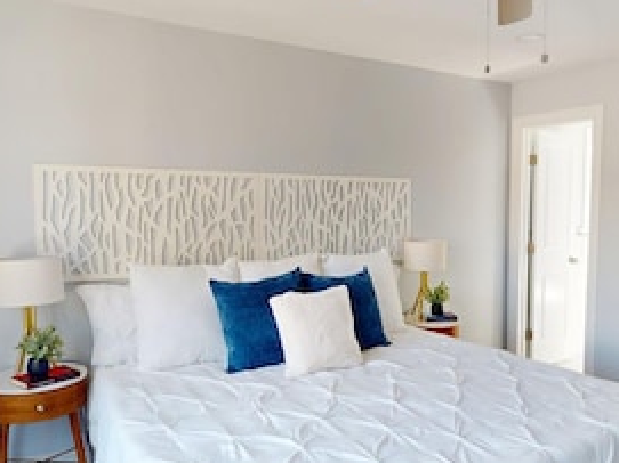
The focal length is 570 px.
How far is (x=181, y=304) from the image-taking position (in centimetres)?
279

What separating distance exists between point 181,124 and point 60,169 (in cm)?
70

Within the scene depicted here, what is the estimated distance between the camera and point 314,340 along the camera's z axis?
2.61 metres

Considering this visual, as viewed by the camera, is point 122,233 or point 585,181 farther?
point 585,181

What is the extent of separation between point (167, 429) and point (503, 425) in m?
1.15

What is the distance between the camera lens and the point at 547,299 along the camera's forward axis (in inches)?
190

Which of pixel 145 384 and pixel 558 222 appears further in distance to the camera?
pixel 558 222

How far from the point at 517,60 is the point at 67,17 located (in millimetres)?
2793

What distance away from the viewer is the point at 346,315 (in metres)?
2.76

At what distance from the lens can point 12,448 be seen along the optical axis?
2.93 metres

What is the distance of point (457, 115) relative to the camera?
4426 millimetres

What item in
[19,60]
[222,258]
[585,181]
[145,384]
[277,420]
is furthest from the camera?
[585,181]

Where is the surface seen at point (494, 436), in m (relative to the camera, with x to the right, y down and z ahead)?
(0.62, 0.68, 1.84)

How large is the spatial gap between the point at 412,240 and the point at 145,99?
208cm

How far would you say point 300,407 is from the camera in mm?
2149

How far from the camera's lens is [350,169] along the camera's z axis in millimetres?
3953

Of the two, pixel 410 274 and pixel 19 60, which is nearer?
pixel 19 60

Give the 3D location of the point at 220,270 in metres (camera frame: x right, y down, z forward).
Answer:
(-0.45, 0.21, 3.01)

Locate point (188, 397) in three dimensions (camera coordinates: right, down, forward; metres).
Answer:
(-0.47, 0.66, 2.27)

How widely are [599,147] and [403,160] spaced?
4.56ft

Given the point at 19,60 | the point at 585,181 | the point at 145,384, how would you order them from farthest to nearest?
the point at 585,181
the point at 19,60
the point at 145,384

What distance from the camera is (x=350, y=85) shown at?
154 inches

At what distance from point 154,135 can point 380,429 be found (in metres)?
2.10
